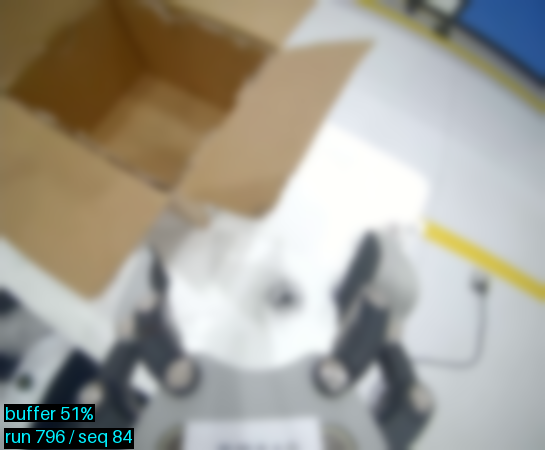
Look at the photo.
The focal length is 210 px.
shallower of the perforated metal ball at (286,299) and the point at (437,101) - The perforated metal ball at (286,299)
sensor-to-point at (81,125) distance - 35.1 cm
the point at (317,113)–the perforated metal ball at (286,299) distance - 23.7 cm
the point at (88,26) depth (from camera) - 27.4 cm
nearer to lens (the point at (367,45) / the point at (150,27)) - The point at (367,45)
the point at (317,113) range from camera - 18.5 cm
